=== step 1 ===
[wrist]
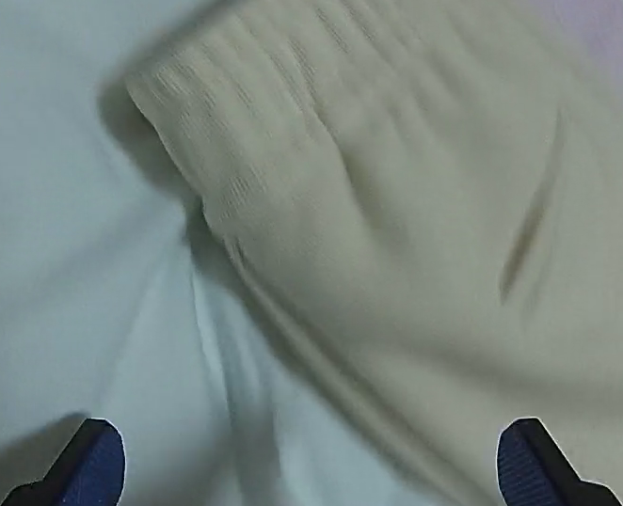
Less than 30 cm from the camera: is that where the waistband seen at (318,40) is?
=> Yes.
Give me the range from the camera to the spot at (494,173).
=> 17.4 cm.
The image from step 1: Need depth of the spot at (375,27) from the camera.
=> 15.4 cm.
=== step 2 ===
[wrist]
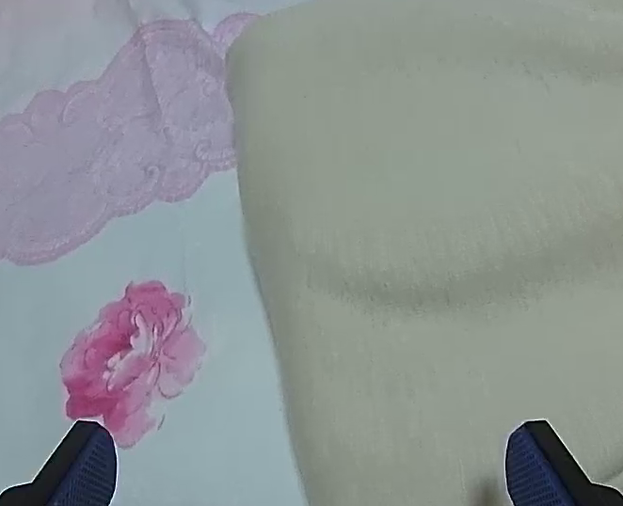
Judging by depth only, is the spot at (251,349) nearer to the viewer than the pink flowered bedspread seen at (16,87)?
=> Yes.
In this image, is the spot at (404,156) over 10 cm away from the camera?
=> Yes.
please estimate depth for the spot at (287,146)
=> 22.1 cm.
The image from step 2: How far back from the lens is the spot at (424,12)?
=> 24.5 cm.
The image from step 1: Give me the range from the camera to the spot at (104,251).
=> 12.5 cm.
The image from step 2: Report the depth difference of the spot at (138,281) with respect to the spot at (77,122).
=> -7.1 cm.
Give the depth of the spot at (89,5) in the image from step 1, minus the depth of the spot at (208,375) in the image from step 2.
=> -8.6 cm.
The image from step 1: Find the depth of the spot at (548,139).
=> 20.0 cm.
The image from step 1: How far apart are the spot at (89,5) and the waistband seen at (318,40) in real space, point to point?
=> 6.1 cm.
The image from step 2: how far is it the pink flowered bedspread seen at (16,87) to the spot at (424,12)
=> 27.0 cm.
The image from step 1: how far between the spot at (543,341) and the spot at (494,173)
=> 5.8 cm.
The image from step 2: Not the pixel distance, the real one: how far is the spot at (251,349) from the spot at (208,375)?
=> 1.9 cm.
